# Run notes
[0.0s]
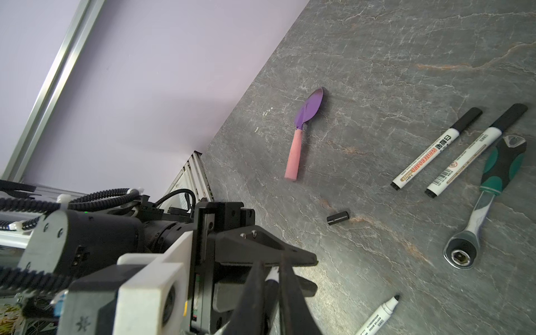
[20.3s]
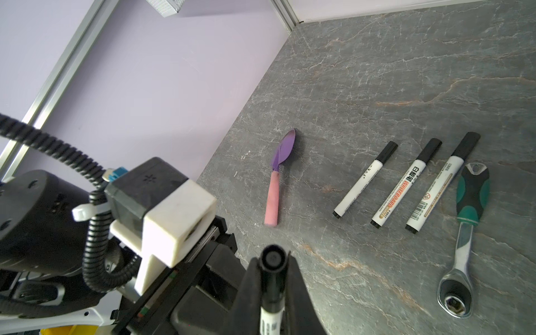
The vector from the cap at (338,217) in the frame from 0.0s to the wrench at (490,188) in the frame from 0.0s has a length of 18 cm.
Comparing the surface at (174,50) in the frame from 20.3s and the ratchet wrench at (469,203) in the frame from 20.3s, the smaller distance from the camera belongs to the ratchet wrench at (469,203) in the frame from 20.3s.
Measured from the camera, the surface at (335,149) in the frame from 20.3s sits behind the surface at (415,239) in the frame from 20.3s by 12 cm.
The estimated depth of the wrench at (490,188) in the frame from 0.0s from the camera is 21 cm.
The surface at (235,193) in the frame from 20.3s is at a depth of 48 cm.
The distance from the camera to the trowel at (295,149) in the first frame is 39 cm.
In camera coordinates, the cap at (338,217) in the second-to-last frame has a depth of 31 cm.
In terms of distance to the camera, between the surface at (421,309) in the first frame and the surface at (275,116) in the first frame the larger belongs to the surface at (275,116) in the first frame.
